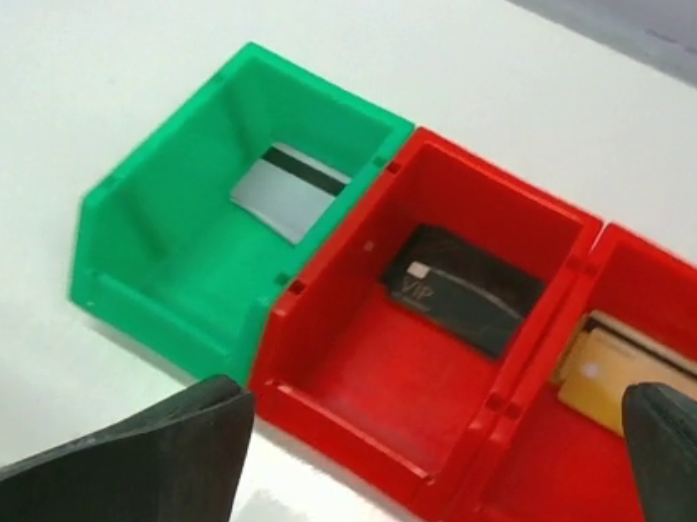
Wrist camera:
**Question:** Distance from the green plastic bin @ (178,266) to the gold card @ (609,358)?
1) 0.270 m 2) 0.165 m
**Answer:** 1

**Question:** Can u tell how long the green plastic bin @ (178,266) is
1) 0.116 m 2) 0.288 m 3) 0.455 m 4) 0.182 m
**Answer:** 4

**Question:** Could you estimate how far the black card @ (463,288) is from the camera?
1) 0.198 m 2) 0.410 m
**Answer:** 2

